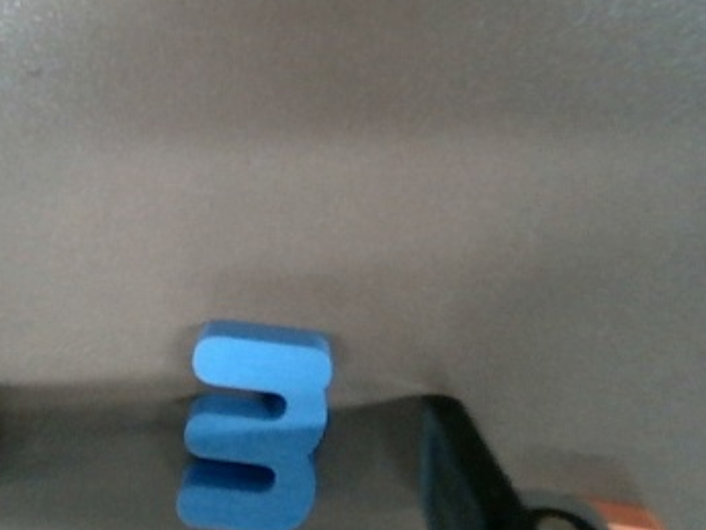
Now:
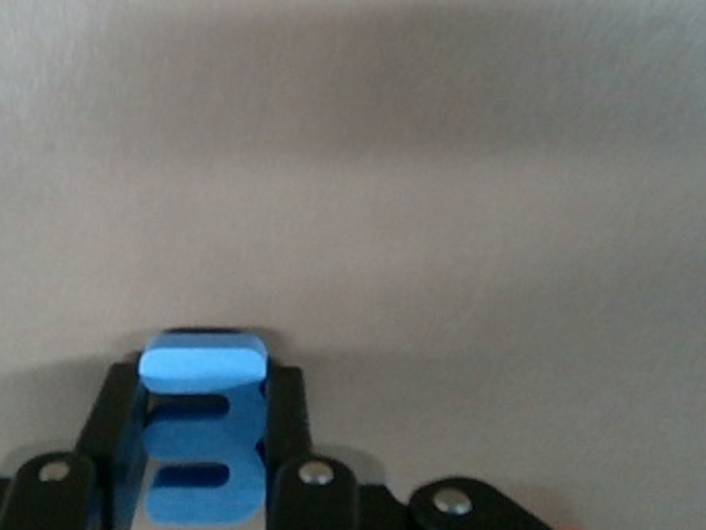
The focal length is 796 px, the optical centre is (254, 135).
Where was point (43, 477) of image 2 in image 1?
on the gripper
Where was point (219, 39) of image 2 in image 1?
out of view
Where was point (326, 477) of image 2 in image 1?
on the gripper
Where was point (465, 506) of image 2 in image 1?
on the gripper
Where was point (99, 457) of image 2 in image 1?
on the gripper
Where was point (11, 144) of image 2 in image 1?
out of view
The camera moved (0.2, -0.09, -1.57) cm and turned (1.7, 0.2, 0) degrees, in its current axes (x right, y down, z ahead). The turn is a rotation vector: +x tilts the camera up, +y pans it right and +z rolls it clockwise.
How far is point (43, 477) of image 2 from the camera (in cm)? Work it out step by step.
In image 1: it moves with the camera, so can't triangulate
Depth by eye ≈ 11.6 cm
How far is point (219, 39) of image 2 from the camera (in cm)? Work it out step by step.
In image 1: out of view, so can't triangulate
Depth by eye ≈ 15.1 cm
